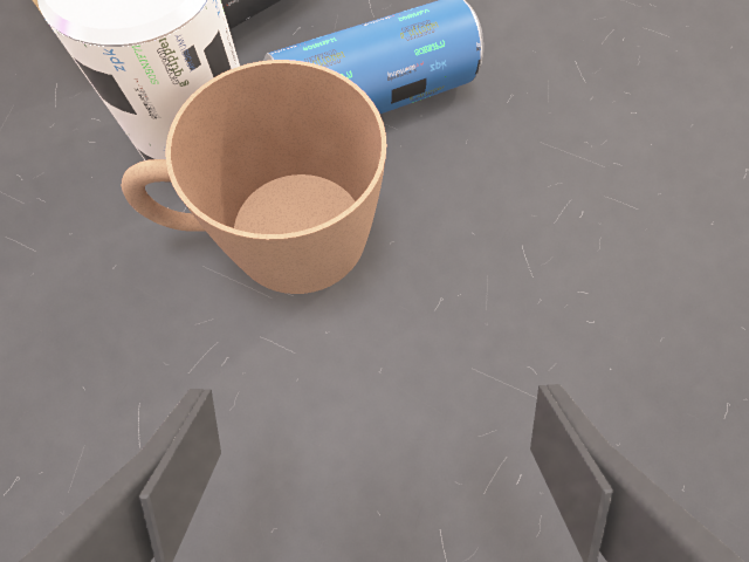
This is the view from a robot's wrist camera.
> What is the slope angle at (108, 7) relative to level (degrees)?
0
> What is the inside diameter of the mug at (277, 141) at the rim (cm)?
9.1
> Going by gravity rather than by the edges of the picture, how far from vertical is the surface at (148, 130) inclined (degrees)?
0
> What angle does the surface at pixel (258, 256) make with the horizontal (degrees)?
87
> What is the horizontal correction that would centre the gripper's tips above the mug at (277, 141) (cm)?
12.6
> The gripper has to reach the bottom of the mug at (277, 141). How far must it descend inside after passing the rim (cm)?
8.1
